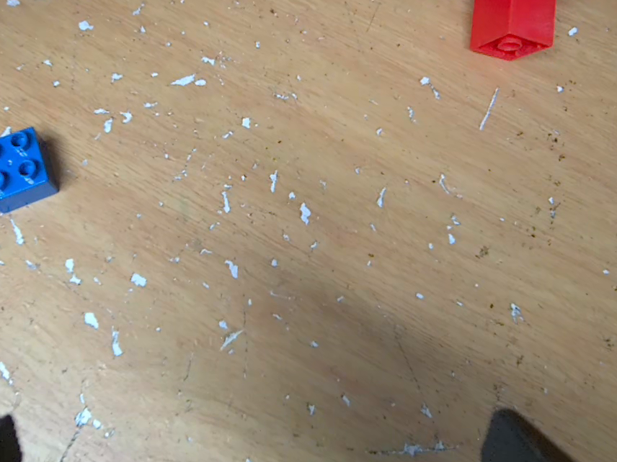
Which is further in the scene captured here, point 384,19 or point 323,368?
point 384,19

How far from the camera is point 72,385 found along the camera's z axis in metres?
0.233

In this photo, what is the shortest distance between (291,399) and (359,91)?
0.168 m

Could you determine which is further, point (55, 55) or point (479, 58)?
point (479, 58)

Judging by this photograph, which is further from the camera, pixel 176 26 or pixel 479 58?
pixel 479 58

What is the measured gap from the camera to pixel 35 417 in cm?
22.7

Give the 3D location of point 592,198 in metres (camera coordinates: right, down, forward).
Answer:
(0.161, -0.020, 0.309)

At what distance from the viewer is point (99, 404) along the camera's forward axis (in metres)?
0.233

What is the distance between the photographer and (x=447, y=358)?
0.272 meters

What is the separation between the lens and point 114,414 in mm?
234

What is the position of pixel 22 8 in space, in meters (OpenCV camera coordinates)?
(-0.179, -0.130, 0.268)

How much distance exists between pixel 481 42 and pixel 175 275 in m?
0.228

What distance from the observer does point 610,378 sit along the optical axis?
286mm

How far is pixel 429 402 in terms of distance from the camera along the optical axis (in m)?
0.265

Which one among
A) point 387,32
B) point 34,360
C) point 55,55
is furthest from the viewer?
point 387,32

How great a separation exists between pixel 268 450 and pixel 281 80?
18.8 cm

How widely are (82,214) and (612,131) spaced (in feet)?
1.048

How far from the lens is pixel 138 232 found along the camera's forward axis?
0.254 meters

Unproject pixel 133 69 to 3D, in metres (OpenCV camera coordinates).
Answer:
(-0.106, -0.092, 0.273)

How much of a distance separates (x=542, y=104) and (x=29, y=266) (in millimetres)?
314

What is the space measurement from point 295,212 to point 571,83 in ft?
0.651

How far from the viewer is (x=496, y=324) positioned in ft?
0.921

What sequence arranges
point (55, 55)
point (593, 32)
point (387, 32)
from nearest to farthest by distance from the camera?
point (55, 55) → point (387, 32) → point (593, 32)
